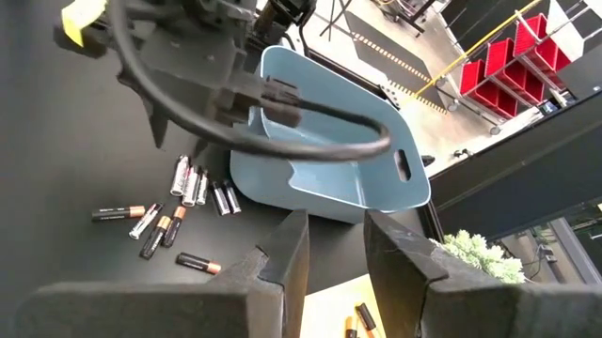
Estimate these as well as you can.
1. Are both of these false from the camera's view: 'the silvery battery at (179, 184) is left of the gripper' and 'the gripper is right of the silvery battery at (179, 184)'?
No.
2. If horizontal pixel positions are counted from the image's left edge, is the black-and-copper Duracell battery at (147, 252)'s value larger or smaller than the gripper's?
Smaller.
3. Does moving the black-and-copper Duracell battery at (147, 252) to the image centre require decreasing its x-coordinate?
No.
